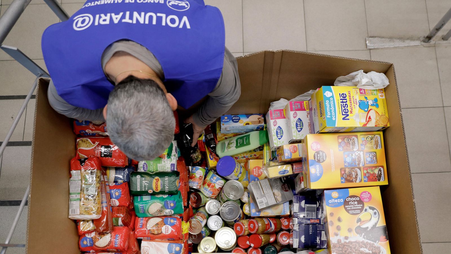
Determine whether the red food package seen at (101,151) is wider than 0.1 feet.
1: No 2: Yes
Answer: 2: Yes
gripper aperture needed for the pasta package seen at (85,189)?
1: 0.2 feet 2: 0.3 feet
Answer: 2: 0.3 feet
Please estimate the real-world length of the pasta package seen at (85,189), taking its longest visible dimension.
1: 1.1 feet 2: 0.4 feet 3: 0.7 feet
Answer: 3: 0.7 feet
Distance from the red food package seen at (101,151) to the pasta package seen at (85,189)?
1: 0.5 feet 2: 0.3 feet
Answer: 1: 0.5 feet
Give the true size of the red food package seen at (101,151) along its longest axis.
1: 0.6 feet 2: 1.0 feet
Answer: 1: 0.6 feet
